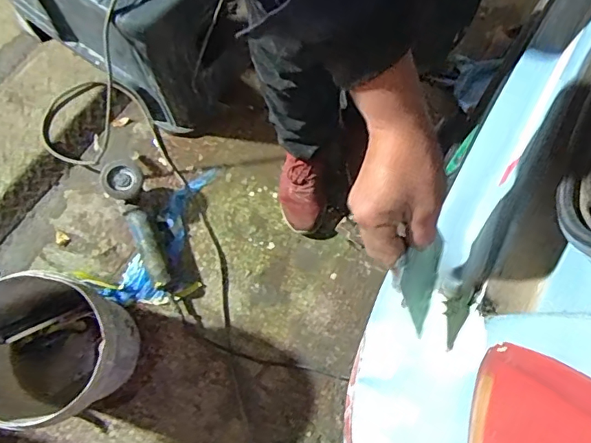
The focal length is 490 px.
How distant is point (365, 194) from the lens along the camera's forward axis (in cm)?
42.8

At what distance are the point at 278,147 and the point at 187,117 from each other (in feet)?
0.721

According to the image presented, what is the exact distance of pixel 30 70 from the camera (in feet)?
4.100

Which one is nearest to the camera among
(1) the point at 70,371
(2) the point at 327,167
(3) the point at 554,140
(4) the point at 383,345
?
(3) the point at 554,140

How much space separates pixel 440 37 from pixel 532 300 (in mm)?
414

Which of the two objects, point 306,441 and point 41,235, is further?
point 41,235

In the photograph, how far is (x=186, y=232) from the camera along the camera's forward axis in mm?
1171

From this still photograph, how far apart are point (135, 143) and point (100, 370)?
573 millimetres

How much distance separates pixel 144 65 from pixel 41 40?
402 millimetres

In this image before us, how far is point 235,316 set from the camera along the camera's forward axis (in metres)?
1.121

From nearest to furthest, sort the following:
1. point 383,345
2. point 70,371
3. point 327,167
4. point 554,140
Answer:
point 554,140 → point 383,345 → point 70,371 → point 327,167

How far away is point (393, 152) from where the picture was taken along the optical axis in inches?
16.14

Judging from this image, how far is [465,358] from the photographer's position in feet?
1.487

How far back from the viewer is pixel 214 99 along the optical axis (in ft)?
3.795

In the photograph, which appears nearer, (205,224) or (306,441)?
(306,441)

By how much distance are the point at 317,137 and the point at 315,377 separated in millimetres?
519

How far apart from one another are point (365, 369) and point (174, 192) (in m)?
0.714

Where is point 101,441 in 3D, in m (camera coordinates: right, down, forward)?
(-0.407, 0.464, 1.046)

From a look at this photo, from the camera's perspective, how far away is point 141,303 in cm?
112.0

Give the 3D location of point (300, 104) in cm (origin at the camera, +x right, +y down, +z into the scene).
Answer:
(1.1, -20.2, 87.7)

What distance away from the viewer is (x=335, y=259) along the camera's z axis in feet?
3.803

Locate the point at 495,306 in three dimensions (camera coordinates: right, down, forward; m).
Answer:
(0.200, 0.085, 0.474)

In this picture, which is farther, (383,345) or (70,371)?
(70,371)
